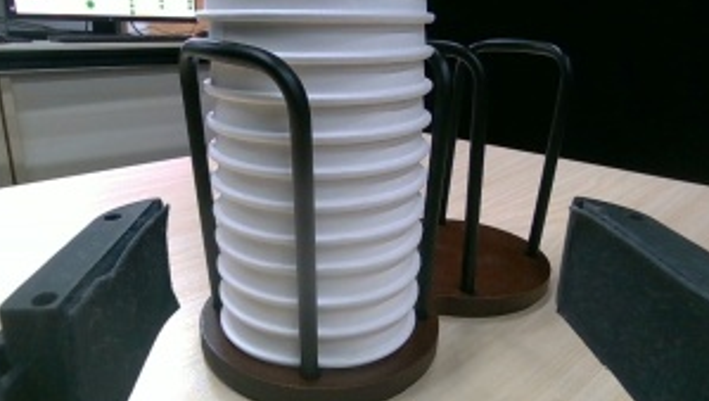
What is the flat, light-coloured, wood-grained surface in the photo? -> A tabletop
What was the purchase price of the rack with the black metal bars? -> The price of the rack cannot be determined from the photo.
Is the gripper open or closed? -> The gripper is open.
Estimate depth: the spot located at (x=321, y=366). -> I'd estimate 19.7 cm.
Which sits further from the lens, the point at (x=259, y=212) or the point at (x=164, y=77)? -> The point at (x=164, y=77) is deeper.
